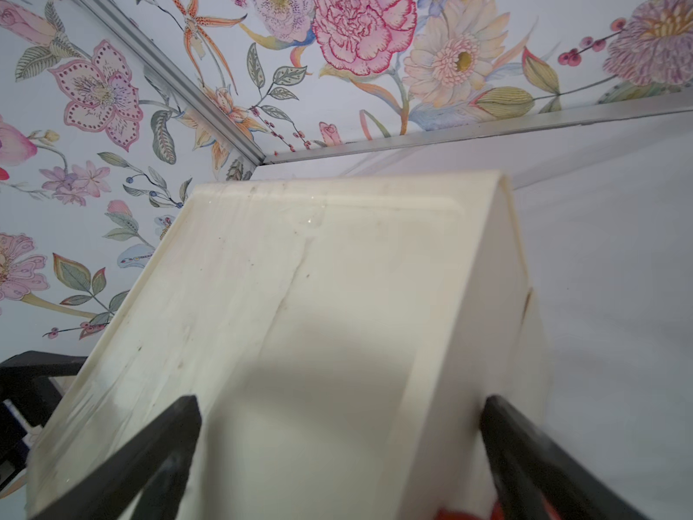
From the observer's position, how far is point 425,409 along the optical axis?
70 mm

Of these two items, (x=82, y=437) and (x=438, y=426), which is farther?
(x=82, y=437)

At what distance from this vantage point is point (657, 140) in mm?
264

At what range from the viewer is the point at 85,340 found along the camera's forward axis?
0.567 m

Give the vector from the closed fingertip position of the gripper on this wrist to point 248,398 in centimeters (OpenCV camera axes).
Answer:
(-3.2, -0.2, 0.6)

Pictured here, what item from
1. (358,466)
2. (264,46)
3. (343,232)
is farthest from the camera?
(264,46)

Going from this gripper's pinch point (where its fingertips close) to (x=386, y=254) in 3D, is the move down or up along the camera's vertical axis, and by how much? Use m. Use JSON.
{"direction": "up", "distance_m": 0.049}

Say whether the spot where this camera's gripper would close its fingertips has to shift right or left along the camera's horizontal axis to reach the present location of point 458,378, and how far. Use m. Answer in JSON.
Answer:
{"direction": "right", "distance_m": 0.032}

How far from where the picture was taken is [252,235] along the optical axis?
0.488ft

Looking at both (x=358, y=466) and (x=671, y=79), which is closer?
(x=358, y=466)

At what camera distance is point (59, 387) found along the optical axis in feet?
0.652

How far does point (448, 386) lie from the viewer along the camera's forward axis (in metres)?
0.076

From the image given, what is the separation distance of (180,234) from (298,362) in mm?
147

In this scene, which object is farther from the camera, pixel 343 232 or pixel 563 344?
pixel 563 344

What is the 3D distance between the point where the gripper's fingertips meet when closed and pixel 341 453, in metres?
0.019

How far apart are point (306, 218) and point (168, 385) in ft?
0.311

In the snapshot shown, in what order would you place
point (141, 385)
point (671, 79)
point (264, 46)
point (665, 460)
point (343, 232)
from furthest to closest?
1. point (264, 46)
2. point (671, 79)
3. point (665, 460)
4. point (141, 385)
5. point (343, 232)

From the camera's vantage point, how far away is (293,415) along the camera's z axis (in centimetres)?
9.1

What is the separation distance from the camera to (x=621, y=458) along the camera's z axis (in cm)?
19.9

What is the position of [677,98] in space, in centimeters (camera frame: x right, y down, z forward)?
(31.6, -14.4, 28.2)

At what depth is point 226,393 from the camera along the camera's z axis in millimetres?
109

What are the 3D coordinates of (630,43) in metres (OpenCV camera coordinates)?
(0.271, -0.192, 0.278)

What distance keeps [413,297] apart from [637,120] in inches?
13.77

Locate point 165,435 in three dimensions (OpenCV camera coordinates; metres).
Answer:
(-0.050, 0.045, 0.080)

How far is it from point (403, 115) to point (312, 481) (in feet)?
1.534

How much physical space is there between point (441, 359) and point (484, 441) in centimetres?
4.7

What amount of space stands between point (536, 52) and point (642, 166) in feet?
0.502
